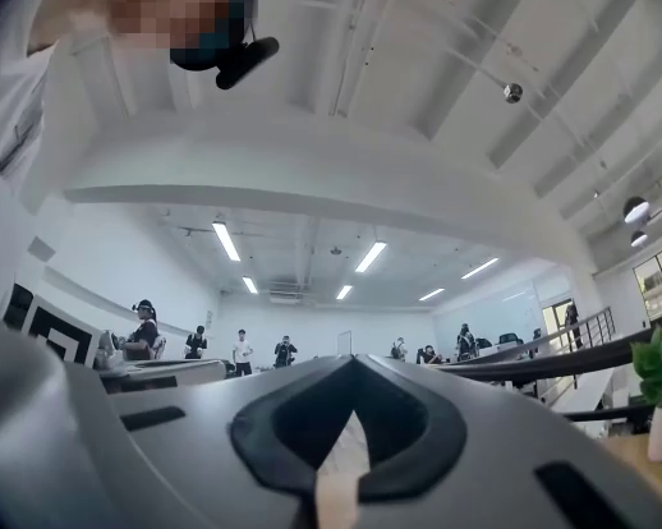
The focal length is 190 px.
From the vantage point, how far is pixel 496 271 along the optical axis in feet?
13.616

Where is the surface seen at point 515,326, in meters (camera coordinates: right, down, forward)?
(4.556, 1.595, 3.435)

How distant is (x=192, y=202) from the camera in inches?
51.82

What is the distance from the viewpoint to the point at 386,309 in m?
5.625

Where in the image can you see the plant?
(658, 368)

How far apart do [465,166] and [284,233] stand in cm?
333.6

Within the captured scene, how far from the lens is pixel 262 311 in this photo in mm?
5244

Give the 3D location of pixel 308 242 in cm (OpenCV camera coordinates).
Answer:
(-48.6, -48.2, 414.6)

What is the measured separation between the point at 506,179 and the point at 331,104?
3130 millimetres

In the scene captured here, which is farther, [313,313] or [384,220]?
[313,313]

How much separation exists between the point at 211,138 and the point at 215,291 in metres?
4.707

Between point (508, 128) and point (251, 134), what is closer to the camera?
point (251, 134)

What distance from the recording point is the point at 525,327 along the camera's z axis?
10.467ft

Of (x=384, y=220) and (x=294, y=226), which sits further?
(x=294, y=226)

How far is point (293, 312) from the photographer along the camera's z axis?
5.390 metres

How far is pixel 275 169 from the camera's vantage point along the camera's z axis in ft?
4.461

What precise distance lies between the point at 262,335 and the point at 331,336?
1.904 m

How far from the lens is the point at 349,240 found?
13.576 feet
